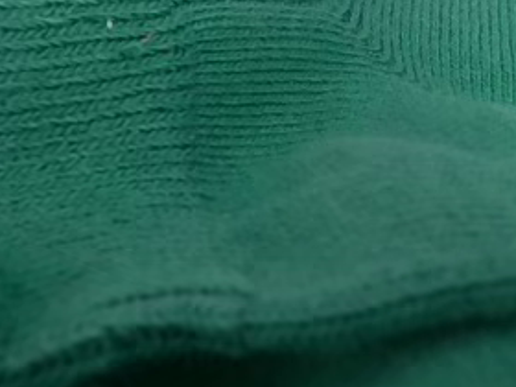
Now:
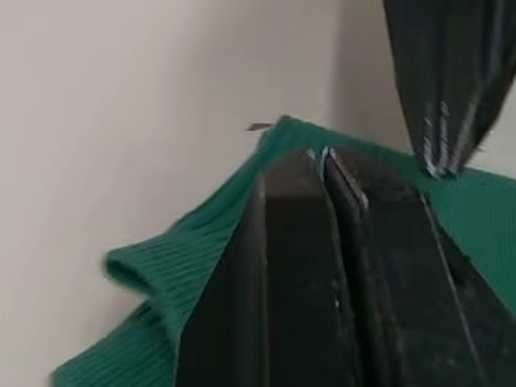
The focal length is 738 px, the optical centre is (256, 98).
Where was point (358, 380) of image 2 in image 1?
on the gripper
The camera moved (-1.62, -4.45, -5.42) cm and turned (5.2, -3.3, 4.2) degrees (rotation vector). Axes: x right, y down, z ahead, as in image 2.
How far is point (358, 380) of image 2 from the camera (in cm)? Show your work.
Match in image 1: it moves with the camera, so can't triangulate
Depth by eye ~ 5.9 cm
